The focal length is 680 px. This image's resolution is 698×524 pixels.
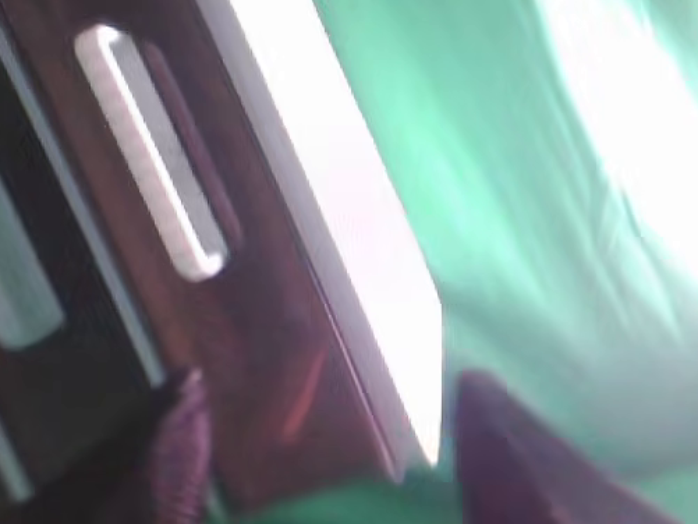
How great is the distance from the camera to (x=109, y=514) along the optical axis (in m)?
0.074

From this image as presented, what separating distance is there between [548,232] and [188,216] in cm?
30.0

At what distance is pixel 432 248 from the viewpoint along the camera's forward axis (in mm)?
514

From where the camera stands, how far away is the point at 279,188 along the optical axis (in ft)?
0.929

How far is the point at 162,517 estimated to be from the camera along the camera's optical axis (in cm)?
9.1

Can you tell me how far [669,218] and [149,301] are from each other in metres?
0.363

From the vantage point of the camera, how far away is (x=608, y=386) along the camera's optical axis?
0.521 m

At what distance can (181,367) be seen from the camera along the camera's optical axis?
30.8cm

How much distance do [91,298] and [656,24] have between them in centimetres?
39.6

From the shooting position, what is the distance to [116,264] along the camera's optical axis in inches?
11.92

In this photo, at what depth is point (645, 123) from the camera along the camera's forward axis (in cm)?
47.1

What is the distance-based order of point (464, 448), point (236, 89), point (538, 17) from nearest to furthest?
point (464, 448) < point (236, 89) < point (538, 17)

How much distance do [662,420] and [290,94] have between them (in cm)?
38.6

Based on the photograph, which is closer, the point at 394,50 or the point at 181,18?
the point at 181,18

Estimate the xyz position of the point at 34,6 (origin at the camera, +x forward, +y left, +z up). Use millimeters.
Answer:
(290, 137, 111)

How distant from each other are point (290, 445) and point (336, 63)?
28.7 cm

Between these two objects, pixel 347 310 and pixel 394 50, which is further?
pixel 394 50

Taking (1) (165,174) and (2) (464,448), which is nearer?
(2) (464,448)

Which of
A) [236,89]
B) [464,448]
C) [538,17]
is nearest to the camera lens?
[464,448]

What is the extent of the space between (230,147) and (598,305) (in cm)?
33.0

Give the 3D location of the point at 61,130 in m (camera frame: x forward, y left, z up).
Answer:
(0.296, 0.126, 0.058)

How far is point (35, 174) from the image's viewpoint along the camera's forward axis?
0.988 ft

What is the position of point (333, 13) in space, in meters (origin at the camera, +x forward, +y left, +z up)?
(0.481, 0.011, 0.179)
